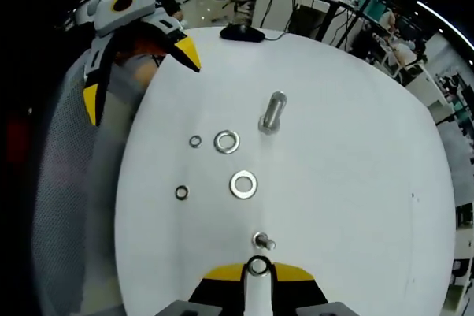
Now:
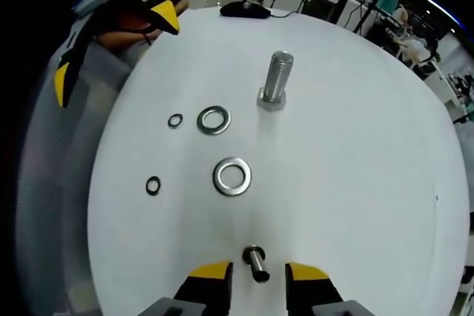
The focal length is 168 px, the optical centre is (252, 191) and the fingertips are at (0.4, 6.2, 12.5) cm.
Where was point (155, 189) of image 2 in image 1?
[184, 195]
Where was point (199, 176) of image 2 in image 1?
[217, 185]
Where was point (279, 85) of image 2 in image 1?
[276, 116]
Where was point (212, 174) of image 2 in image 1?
[228, 183]
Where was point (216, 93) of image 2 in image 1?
[225, 118]
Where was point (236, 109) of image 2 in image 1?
[242, 131]
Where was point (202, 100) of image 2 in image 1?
[215, 124]
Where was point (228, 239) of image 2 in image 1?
[241, 237]
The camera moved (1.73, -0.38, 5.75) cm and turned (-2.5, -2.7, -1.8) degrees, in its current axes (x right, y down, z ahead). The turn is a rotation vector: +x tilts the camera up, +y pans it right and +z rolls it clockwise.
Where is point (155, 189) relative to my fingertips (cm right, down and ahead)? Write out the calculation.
In image 1: (184, 195)
Lens distortion: too large to triangulate
Depth by eye ≈ 14.6 cm
Right of the camera ≈ -9.6 cm
Down from the camera ≈ -0.2 cm
Offset = (right, down, depth) - fingertips = (-9.6, -0.2, 14.6) - (0.4, 6.2, 12.5) = (-10.0, -6.4, 2.1) cm
Is that point where the fingertips would close? no
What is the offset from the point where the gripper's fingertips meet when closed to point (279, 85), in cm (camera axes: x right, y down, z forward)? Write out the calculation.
In image 1: (276, 116)
Lens distortion: too large to triangulate
Depth by eye ≈ 13.3 cm
Right of the camera ≈ 2.6 cm
Down from the camera ≈ -9.9 cm
Offset = (right, down, depth) - fingertips = (2.6, -9.9, 13.3) - (0.4, 6.2, 12.5) = (2.2, -16.1, 0.8) cm
Is that point where the fingertips would close? no
